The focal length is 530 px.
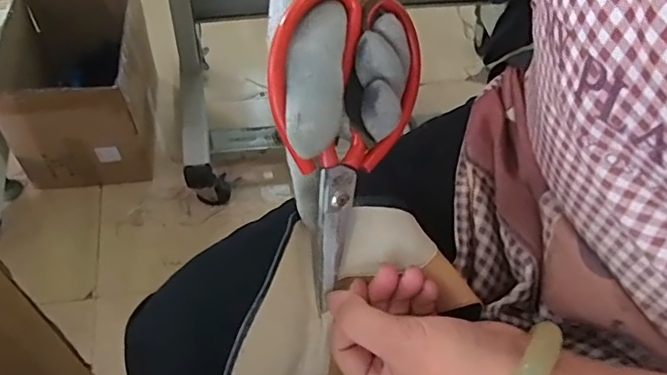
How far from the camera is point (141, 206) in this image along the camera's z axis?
1.099 metres

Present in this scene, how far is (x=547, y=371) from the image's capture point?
257 mm

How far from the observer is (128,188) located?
1.120 metres

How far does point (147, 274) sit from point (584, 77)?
0.965m

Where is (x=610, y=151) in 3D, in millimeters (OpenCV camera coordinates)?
(113, -15, 233)

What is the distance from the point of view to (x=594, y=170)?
0.246 meters

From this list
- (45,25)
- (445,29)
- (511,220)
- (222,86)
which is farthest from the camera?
(445,29)

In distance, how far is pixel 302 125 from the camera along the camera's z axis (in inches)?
10.63

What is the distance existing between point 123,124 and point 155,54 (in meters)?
0.469

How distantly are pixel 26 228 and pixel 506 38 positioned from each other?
0.980m

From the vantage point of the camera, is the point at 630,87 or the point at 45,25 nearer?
the point at 630,87

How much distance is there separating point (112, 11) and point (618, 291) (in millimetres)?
1167

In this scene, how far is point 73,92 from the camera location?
0.909 m

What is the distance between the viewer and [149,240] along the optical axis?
41.90 inches

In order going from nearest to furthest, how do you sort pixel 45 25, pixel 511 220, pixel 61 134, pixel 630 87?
pixel 630 87 → pixel 511 220 → pixel 61 134 → pixel 45 25

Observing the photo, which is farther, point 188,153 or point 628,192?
point 188,153

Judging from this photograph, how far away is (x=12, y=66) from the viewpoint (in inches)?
38.53

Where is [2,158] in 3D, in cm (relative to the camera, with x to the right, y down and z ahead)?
(-66.0, -5.8, 99.6)

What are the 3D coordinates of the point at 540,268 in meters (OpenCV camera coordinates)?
(0.126, 0.050, 0.341)

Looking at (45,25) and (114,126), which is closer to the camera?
(114,126)

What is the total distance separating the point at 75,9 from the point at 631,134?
47.40 inches

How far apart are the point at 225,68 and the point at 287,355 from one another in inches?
46.18

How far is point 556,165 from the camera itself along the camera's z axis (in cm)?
30.4
